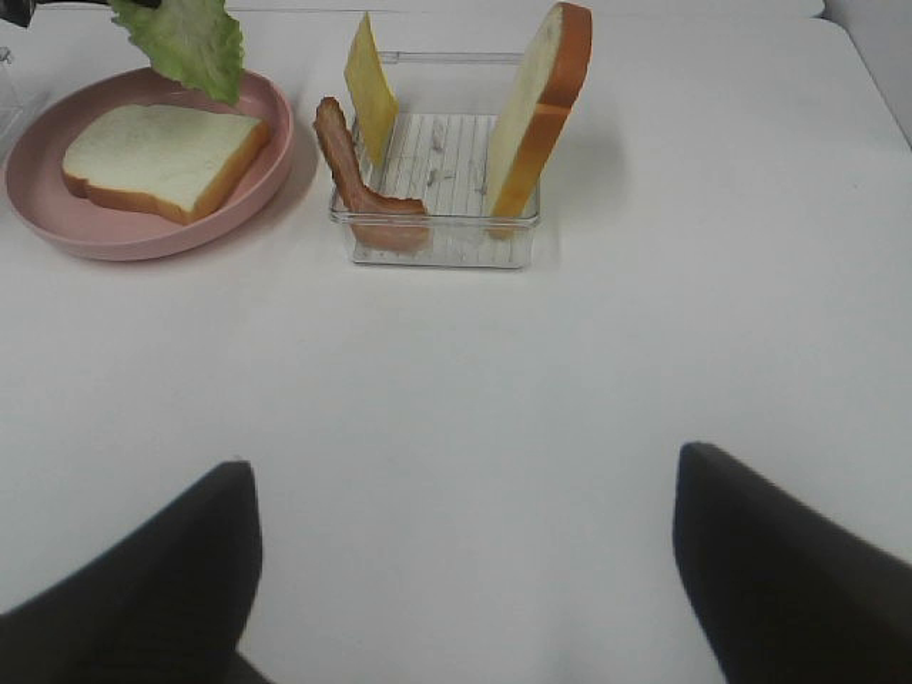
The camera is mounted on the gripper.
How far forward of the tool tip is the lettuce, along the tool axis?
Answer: 16.0 inches
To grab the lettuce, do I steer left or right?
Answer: left
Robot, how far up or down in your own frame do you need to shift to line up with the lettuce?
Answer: 2.9 inches up
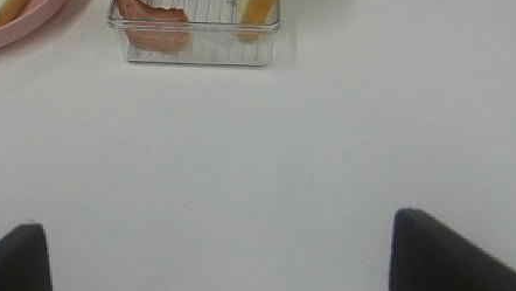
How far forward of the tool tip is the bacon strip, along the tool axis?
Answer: 13.5 inches
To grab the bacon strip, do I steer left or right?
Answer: left
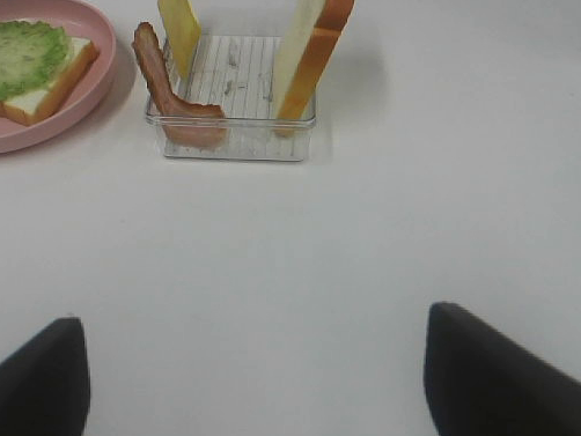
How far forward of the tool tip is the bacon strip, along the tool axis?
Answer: 13.4 inches
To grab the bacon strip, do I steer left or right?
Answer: left
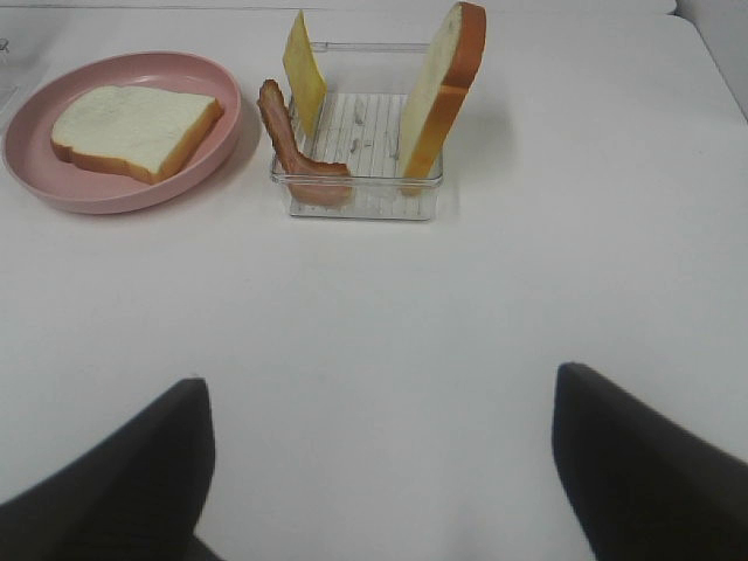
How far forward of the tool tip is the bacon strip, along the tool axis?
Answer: 13.5 inches
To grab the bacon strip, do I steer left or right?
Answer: left
